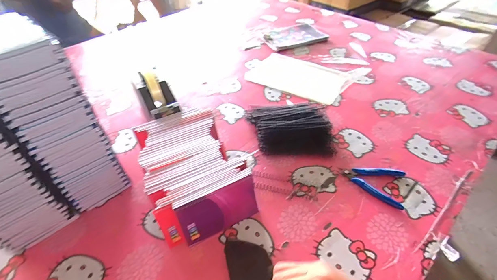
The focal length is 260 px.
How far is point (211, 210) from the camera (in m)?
0.41
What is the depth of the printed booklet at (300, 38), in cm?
96.2
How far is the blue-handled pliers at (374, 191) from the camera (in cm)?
48.1
